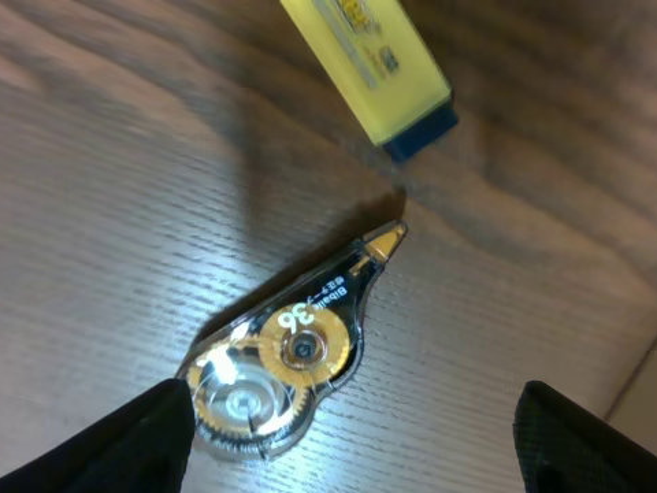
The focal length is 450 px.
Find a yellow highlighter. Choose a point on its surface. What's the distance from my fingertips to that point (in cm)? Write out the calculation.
Where the fingertips would meet: at (347, 404), depth ≈ 9.5 cm
Yellow highlighter: at (357, 32), depth ≈ 11.5 cm
Forward = object depth − fingertip depth = 11.5 − 9.5 = 2.0 cm
Right of the fingertips ≈ 0.3 cm
Down from the fingertips ≈ -8.9 cm
Total distance = √(forward² + right² + down²) = √(2.0² + 0.3² + (-8.9)²) = 9.1 cm
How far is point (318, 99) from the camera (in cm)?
13.1
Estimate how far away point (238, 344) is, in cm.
14.1
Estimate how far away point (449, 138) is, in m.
0.137
